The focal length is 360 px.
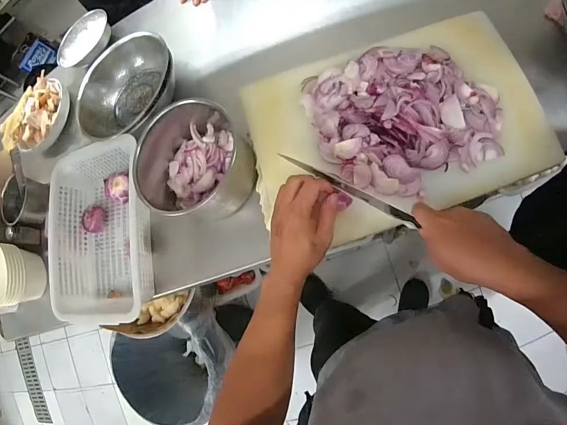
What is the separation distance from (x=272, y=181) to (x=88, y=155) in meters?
0.39

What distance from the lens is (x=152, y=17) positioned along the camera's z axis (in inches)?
31.43

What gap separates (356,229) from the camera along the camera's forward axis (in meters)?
0.53

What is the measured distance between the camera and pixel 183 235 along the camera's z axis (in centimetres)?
64.6

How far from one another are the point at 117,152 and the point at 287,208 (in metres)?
0.38

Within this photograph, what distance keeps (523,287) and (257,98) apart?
0.48 m

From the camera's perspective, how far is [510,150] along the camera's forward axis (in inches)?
17.96

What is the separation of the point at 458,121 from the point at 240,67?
422mm

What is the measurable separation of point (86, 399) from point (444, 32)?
240.6 centimetres

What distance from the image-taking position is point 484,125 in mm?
459

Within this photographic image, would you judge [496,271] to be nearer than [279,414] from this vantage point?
Yes

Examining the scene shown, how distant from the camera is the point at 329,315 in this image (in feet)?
2.85

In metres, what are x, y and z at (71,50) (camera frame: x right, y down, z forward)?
(-0.576, -0.433, 0.776)

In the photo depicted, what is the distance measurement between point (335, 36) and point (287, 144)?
9.83 inches

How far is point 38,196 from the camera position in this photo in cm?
73.1

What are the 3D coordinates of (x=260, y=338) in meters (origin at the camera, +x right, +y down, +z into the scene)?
(-0.029, 0.151, 0.414)

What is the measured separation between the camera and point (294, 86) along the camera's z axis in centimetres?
56.6

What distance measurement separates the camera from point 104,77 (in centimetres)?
66.3

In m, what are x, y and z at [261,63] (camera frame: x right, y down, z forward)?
(-0.046, -0.287, 0.656)
